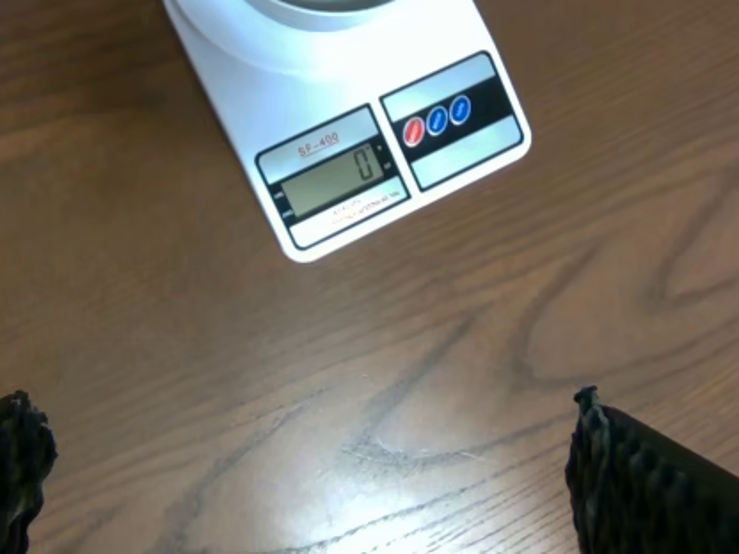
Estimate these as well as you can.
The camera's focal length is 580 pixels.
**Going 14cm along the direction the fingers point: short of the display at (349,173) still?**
Yes.

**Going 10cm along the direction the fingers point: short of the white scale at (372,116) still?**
Yes.

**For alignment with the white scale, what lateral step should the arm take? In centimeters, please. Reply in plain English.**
2.9cm to the right to line up with the white scale.

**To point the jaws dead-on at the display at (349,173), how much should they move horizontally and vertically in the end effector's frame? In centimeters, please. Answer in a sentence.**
To line the gripper up with the display at (349,173) in its own frame, it should move 1.7cm to the right and 3.3cm down.

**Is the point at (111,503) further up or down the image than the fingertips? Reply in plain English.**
The point at (111,503) is further down in the image.

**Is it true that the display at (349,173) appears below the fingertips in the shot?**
No.

